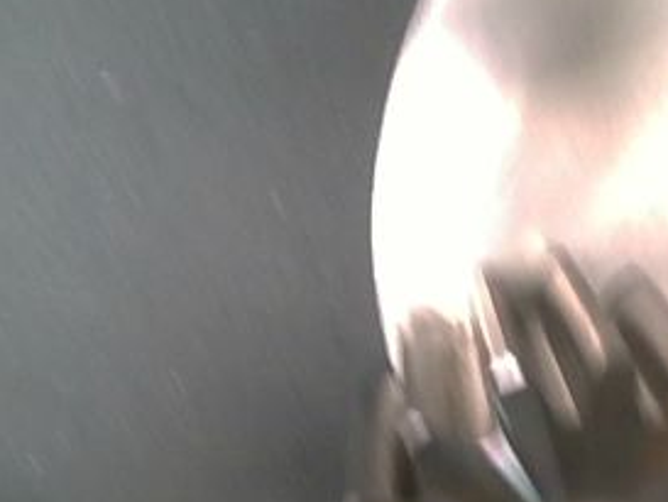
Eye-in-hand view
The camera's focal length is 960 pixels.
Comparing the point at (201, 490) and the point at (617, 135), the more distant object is the point at (201, 490).
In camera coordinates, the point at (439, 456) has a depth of 98 mm.
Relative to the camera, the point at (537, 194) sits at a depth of 117 mm.
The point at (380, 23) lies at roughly 117 mm from the camera.
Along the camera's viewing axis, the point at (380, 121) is 120 mm out.
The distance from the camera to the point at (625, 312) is 110 mm.
